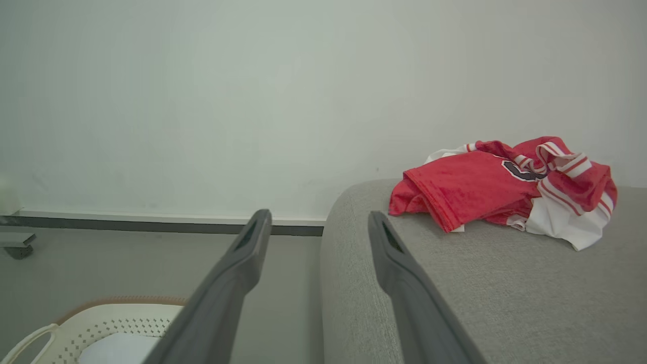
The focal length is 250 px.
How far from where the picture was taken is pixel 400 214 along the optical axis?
36.8 centimetres

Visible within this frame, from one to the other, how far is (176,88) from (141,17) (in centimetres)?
15.7

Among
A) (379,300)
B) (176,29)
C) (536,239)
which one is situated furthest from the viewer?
(176,29)

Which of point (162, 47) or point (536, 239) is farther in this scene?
point (162, 47)

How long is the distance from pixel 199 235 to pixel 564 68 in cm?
116.7

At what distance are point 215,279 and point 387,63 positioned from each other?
0.661 m

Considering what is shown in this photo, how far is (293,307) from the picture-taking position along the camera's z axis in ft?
2.039

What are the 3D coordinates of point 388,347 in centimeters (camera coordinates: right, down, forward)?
(6.3, 13.8, 23.1)

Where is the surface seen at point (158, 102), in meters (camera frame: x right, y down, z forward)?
(-0.419, -0.254, 0.618)

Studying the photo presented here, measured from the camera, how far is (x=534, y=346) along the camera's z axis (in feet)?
0.646

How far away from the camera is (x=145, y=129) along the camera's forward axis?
65.1 cm

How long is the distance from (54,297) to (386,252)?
0.888m

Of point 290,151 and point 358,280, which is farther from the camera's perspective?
point 290,151

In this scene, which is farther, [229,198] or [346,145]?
[229,198]

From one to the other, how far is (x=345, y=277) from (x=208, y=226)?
637 millimetres

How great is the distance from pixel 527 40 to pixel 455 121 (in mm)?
243

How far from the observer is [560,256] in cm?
27.5

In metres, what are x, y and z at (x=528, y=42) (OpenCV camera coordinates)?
(0.508, -0.392, 0.572)

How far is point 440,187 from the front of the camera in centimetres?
32.5

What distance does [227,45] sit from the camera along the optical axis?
562 millimetres

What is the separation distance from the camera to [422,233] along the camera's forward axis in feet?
1.075

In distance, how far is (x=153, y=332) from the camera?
47.1 centimetres

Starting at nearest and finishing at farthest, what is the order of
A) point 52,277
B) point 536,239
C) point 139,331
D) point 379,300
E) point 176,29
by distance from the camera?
point 379,300 < point 536,239 < point 139,331 < point 176,29 < point 52,277
